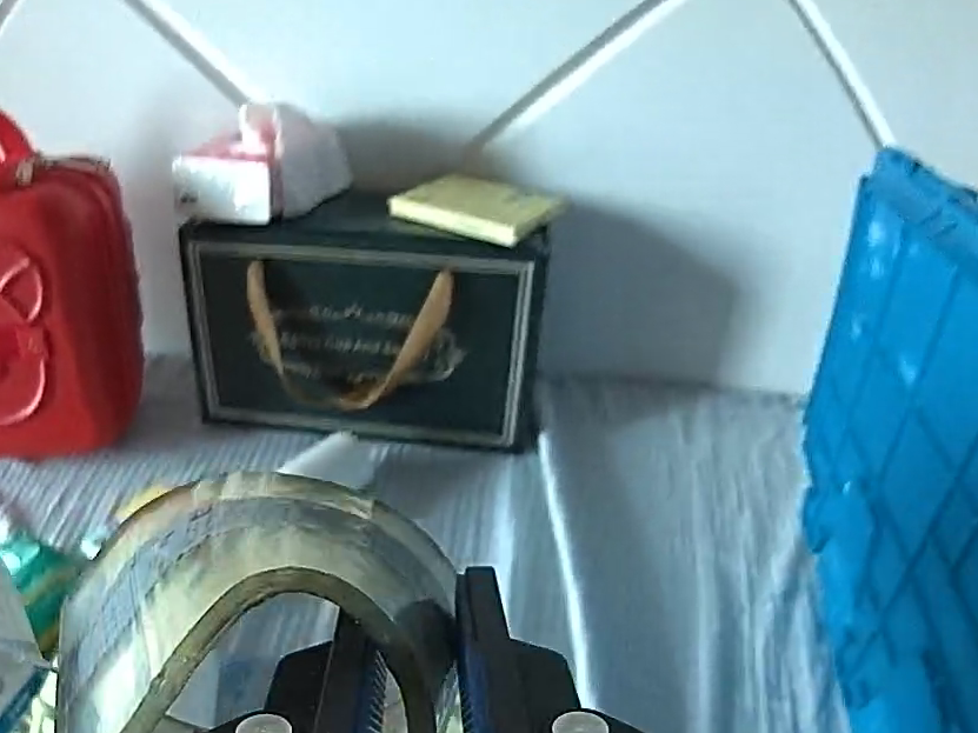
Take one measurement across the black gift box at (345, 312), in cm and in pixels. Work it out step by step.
Real span ~ 27.5 cm
Endpoints: (186, 296), (538, 332)
Span in pixels = sqrt((538 - 186)**2 + (332 - 296)**2) = 354 px
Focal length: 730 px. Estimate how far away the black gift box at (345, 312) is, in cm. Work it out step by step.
Distance = focal length * real span / span in pixels = 730 * 27.5 / 354 = 56.7 cm
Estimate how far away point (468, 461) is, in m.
0.582
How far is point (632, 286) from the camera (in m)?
0.647
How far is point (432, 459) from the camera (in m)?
0.584
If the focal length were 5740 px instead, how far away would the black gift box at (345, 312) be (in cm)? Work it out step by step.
Distance = focal length * real span / span in pixels = 5740 * 27.5 / 354 = 445.9 cm
